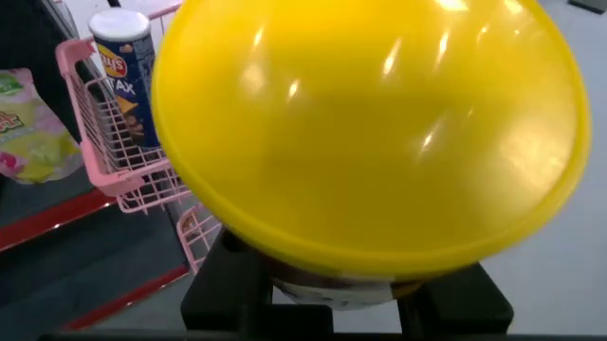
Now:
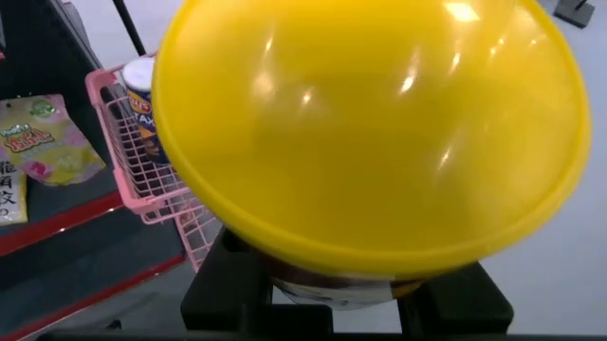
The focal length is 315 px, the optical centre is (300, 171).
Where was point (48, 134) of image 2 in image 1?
[15, 117]
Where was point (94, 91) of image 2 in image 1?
[65, 62]
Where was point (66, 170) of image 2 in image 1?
[42, 164]
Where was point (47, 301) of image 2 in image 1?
[34, 324]
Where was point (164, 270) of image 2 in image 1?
[166, 284]
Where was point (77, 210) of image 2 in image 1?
[55, 210]
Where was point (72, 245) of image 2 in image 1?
[64, 260]
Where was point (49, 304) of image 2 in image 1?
[36, 327]
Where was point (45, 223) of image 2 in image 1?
[21, 223]
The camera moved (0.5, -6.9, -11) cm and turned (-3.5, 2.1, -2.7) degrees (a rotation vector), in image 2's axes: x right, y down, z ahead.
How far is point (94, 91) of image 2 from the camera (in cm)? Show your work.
Same point in image 1: (65, 62)
Lens distortion: small
Corrected for the turn = (65, 62) rotated by (3.5, -2.1, 2.7) degrees = (46, 24)
Shift in y = 24 - 91 = -67 px
Pixels from centre = 24 - 171 = -147 px
Depth = (focal length * move down - pixels from centre * move ahead) / shift = (315 * (-6.9) - (-147) * (-11)) / (-67) = (-2173.5 - 1617) / (-67) = -3790.5 / (-67) = 56.6 cm
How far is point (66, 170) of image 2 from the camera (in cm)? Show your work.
Same point in image 1: (42, 164)
Lens distortion: small
Corrected for the turn = (42, 164) rotated by (3.5, -2.1, 2.7) degrees = (22, 131)
Shift in x = 22 - 66 = -44 px
Pixels from centre = 22 - 300 = -278 px
Depth = (focal length * move right - pixels from centre * move ahead) / shift = (315 * 0.5 - (-278) * (-11)) / (-44) = (157.5 - 3058) / (-44) = -2900.5 / (-44) = 65.9 cm
